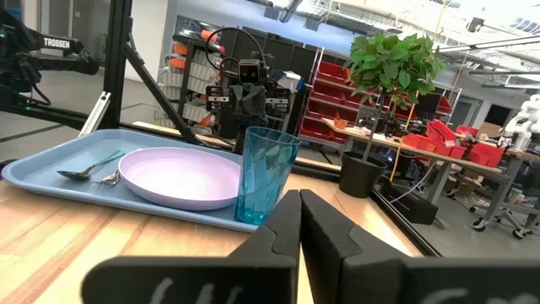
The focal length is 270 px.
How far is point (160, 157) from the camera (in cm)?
57.0
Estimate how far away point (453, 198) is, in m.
3.627
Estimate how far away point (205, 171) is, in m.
0.588
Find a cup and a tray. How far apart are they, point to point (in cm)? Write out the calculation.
Cup: at (271, 146), depth ≈ 39.2 cm
Tray: at (30, 173), depth ≈ 42.9 cm
Gap across the image ≈ 38.7 cm
Depth gap = 42.9 - 39.2 = 3.7 cm
Distance = √(gap across the image² + depth gap²) = √(38.7² + 3.7²) = 38.9 cm
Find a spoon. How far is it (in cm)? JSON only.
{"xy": [73, 176], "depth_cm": 44.6}
